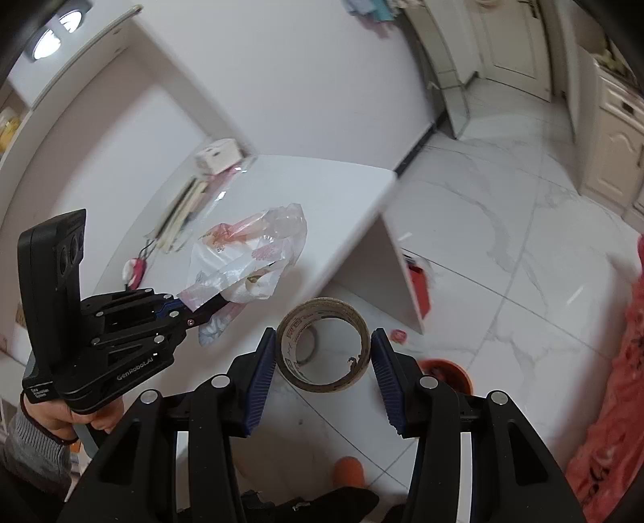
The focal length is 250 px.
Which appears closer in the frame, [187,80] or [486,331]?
[187,80]

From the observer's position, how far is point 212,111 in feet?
1.459

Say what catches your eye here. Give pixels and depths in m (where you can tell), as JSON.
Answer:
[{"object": "tape roll", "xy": [324, 346]}, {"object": "floor", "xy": [503, 250], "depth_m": 0.838}]

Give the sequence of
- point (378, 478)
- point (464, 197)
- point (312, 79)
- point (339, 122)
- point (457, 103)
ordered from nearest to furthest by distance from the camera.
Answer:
point (378, 478) → point (312, 79) → point (339, 122) → point (464, 197) → point (457, 103)

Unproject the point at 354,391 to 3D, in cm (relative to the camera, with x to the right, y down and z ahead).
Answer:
(12.7, 45.1, 86.0)

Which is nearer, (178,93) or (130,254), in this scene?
(178,93)

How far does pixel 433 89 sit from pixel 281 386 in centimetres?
184.1

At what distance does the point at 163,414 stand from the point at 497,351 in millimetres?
946

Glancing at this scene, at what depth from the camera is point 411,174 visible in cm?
129.5

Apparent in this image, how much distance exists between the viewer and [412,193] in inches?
48.04

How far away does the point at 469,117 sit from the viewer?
130.1 cm

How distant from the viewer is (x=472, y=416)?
2.45 inches

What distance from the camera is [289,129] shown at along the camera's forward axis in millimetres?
779

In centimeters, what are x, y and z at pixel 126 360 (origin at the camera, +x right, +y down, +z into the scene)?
(-11.2, 5.1, 10.3)

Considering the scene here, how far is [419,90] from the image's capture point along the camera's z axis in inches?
44.10

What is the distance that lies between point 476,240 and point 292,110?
2.991 feet

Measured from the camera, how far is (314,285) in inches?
10.92

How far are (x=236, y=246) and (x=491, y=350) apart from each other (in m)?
0.895
